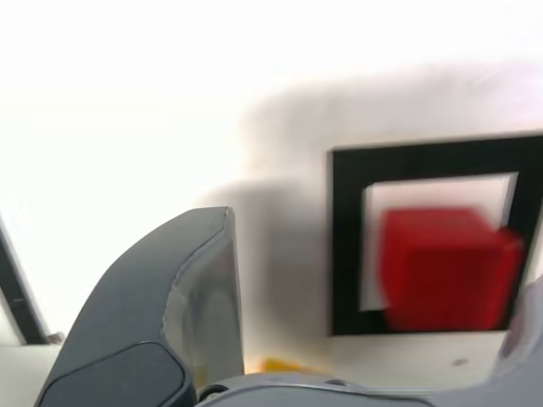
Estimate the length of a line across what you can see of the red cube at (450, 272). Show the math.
True size: about 5.4 cm
Edges: (450, 208), (450, 329)
Size in the image = 329 - 208 = 121 px
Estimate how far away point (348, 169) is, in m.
0.185
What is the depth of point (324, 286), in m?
0.215
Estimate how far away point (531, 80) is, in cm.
16.1
